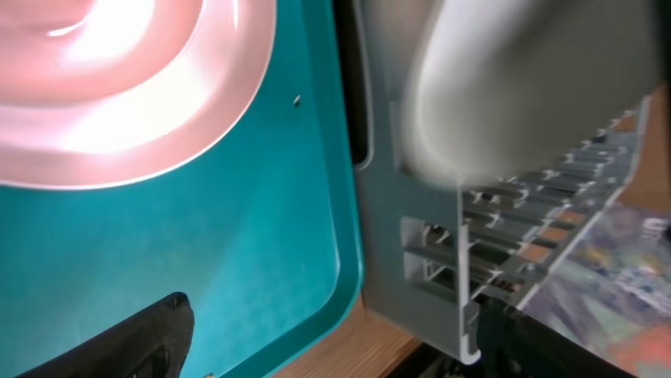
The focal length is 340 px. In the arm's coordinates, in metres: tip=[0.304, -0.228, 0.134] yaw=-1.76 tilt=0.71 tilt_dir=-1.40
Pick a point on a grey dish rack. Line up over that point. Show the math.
Grey dish rack: at (462, 245)
Going straight down, the gripper lands at: (184, 203)
Error right in the image ≈ 0.149 m
Error up in the image ≈ -0.033 m
Image right, in the arm's axes = (cos(yaw), sin(yaw)) = (cos(-1.76), sin(-1.76)) = (-0.188, -0.982)
Image up, in the arm's axes = (-sin(yaw), cos(yaw)) = (0.982, -0.188)
Move = error right * image right + error up * image up = 0.149 * (-0.188, -0.982) + (-0.033) * (0.982, -0.188) = (-0.060, -0.140) m
Goal = tip + move = (0.304, -0.228) + (-0.060, -0.140) = (0.244, -0.368) m
Length of the move = sqrt((-0.060)^2 + (-0.140)^2) = 0.152 m
Lined up before the move (within 0.02 m)? 0.152 >= 0.02, so no
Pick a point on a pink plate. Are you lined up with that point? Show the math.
Pink plate: at (129, 83)
Going straight down, the gripper lands at: (184, 203)
Error right in the image ≈ -0.023 m
Error up in the image ≈ 0.067 m
Image right, in the arm's axes = (cos(yaw), sin(yaw)) = (cos(-1.76), sin(-1.76)) = (-0.188, -0.982)
Image up, in the arm's axes = (-sin(yaw), cos(yaw)) = (0.982, -0.188)
Move = error right * image right + error up * image up = -0.023 * (-0.188, -0.982) + 0.067 * (0.982, -0.188) = (0.070, 0.010) m
Goal = tip + move = (0.304, -0.228) + (0.070, 0.010) = (0.374, -0.218) m
Length of the move = sqrt(0.070^2 + 0.010^2) = 0.071 m
Lined up (within 0.02 m)? 0.071 >= 0.02, so no
